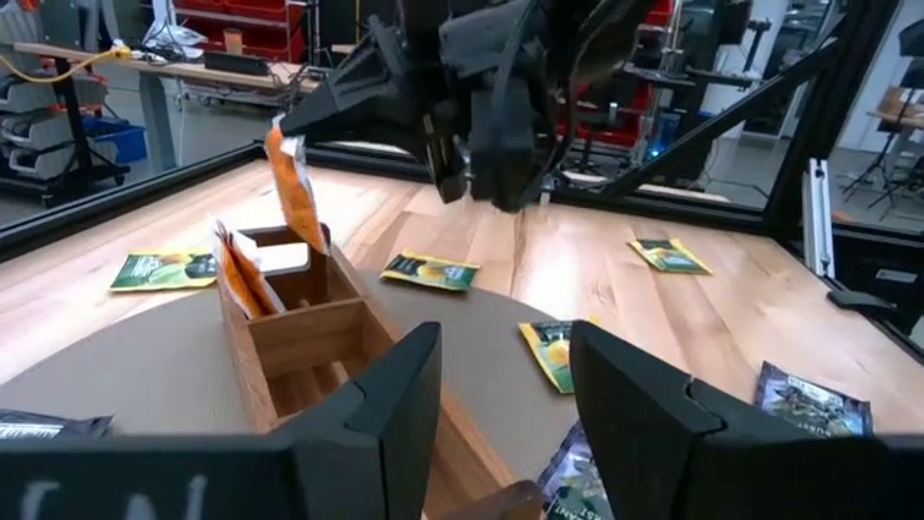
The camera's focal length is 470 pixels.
The answer for where the wooden tray near (303, 348) is vertically in the image relative to the orange-and-white packet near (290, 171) is down.
On the horizontal axis of the image, the orange-and-white packet is positioned relative to the gripper on the left.
To align with the gripper, the wooden tray near (303, 348) must be shifted in the image frame to the right.
